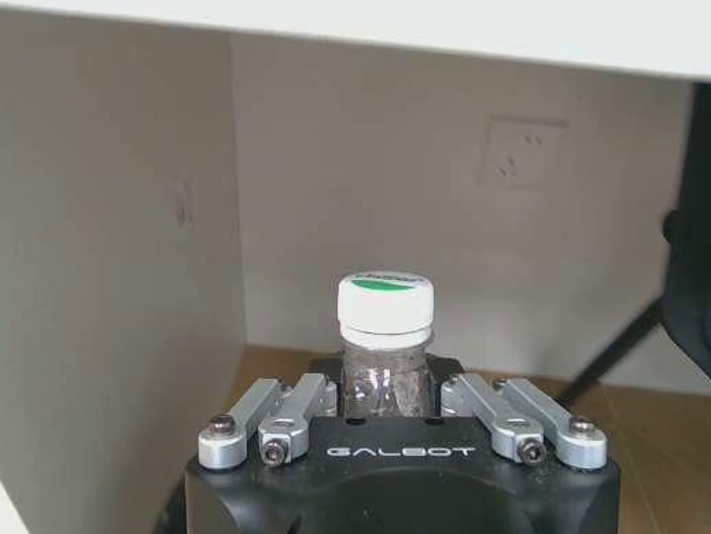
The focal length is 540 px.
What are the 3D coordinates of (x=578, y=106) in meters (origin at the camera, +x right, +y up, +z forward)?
(0.246, 0.178, 0.585)

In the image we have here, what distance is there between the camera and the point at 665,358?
771 millimetres

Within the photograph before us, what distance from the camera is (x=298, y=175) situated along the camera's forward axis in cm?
64.3

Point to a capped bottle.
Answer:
(386, 327)

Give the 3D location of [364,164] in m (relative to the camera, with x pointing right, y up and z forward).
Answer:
(0.010, 0.121, 0.628)

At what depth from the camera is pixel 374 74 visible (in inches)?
22.62

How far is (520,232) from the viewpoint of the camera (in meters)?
0.664

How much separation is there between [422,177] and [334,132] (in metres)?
0.116

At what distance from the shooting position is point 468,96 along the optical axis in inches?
22.92

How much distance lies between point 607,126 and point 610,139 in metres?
0.015

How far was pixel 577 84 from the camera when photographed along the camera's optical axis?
575 millimetres

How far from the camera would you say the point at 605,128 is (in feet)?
1.954

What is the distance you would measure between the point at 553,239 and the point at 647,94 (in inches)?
7.63

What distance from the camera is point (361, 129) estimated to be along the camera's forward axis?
607 mm

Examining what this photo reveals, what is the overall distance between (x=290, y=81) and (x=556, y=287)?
42.6 centimetres
